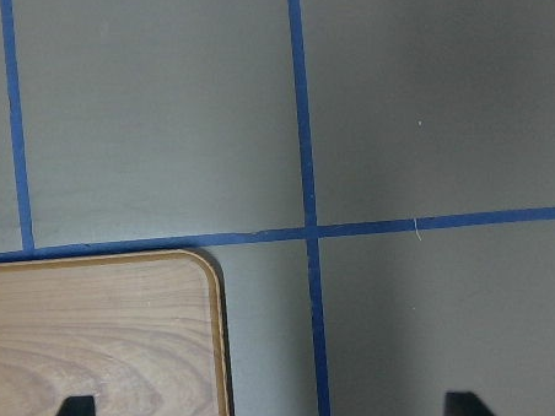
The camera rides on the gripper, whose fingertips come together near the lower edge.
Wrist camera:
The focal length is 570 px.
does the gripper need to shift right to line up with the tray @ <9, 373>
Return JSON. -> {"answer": false}
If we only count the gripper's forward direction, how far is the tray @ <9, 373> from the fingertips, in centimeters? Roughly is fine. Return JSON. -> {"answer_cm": 32}
